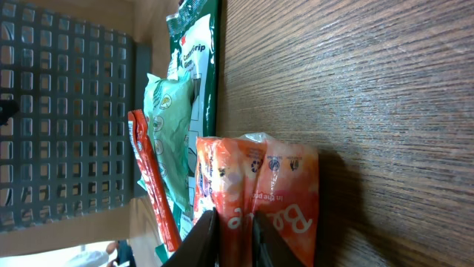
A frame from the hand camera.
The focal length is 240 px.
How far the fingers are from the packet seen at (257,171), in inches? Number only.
0.9
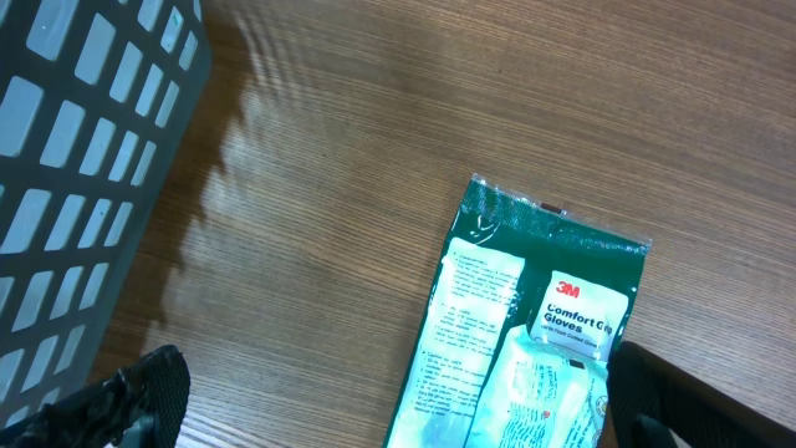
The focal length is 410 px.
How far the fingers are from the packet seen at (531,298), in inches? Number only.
7.7
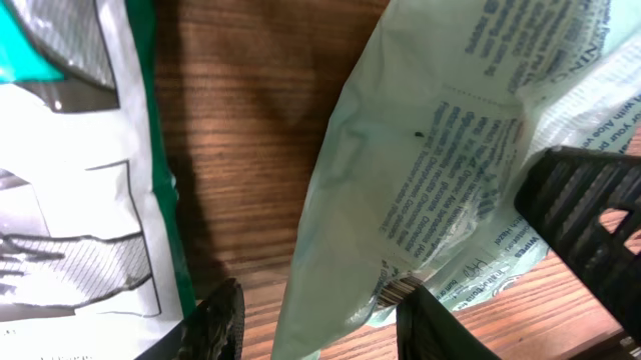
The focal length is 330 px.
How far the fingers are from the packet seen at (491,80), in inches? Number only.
2.8
